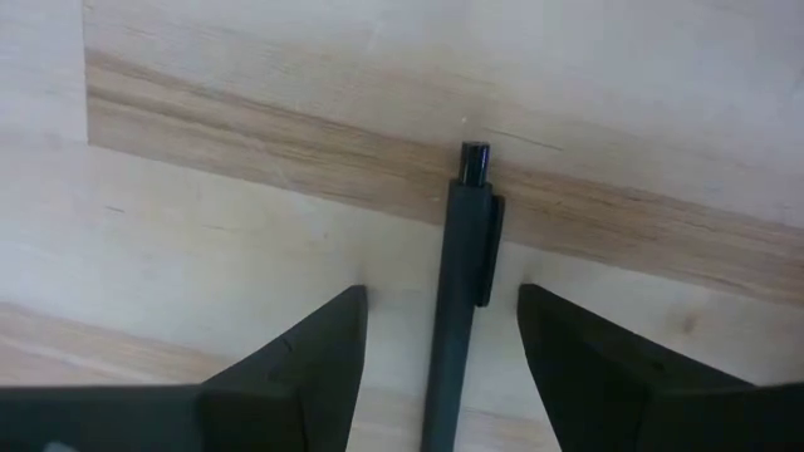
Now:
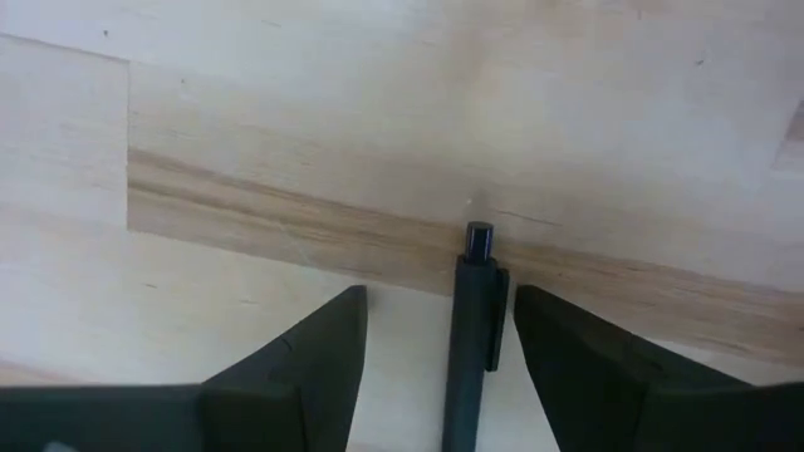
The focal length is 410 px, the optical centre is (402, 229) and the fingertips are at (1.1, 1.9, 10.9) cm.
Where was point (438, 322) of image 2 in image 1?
[427, 255]
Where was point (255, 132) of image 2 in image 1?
[229, 35]
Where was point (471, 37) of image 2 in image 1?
out of view
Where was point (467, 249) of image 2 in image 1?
[461, 173]
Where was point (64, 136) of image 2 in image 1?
[12, 32]
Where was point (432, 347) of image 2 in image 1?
[420, 281]
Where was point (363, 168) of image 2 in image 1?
[350, 81]
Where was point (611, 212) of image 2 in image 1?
[617, 135]
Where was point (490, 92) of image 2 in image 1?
out of view
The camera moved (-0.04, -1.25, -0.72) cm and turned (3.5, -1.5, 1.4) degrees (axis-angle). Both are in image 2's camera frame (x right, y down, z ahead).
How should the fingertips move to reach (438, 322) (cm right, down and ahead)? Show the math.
Match in image 1: (427, 255)
Lens distortion: small
Without the rotation = (427, 255) rotated by (-3.5, 1.5, -1.4) degrees = (439, 280)
Parallax in y = 280 - 322 = -42 px
Pixels from centre = 280 - 229 = 51 px
Depth = (focal length * move down - pixels from centre * move ahead) / parallax = (410 * (-1.25) - 51 * (-0.72)) / (-42) = (-512.5 - (-36.72)) / (-42) = -475.78 / (-42) = 11.3 cm
Right of the camera = (x - centre x) * depth / focal length = (438 - 402) * 11.3 / 410 = 1.0 cm
Down from the camera = (y - centre y) * depth / focal length = (322 - 229) * 11.3 / 410 = 2.6 cm
From the fingertips = (right, down, depth) - fingertips = (1.0, 2.6, 11.3) - (1.1, 1.9, 10.9) = (-0.1, 0.7, 0.4) cm
If I closed now, would that point be between the fingertips? yes
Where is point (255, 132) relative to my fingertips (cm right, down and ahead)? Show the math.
Match in image 1: (229, 35)
Lens distortion: small
Without the rotation = (229, 35) rotated by (-3.5, 1.5, -1.4) degrees = (242, 71)
Parallax in y = 71 - 132 = -61 px
Pixels from centre = 71 - 229 = -158 px
Depth = (focal length * move down - pixels from centre * move ahead) / parallax = (410 * (-1.25) - (-158) * (-0.72)) / (-61) = (-512.5 - 113.76) / (-61) = -626.26 / (-61) = 10.3 cm
Right of the camera = (x - centre x) * depth / focal length = (255 - 402) * 10.3 / 410 = -3.7 cm
Down from the camera = (y - centre y) * depth / focal length = (132 - 229) * 10.3 / 410 = -2.4 cm
From the fingertips = (right, down, depth) - fingertips = (-3.7, -2.4, 10.3) - (1.1, 1.9, 10.9) = (-4.8, -4.3, -0.6) cm
If I closed now, would that point be between the fingertips? no
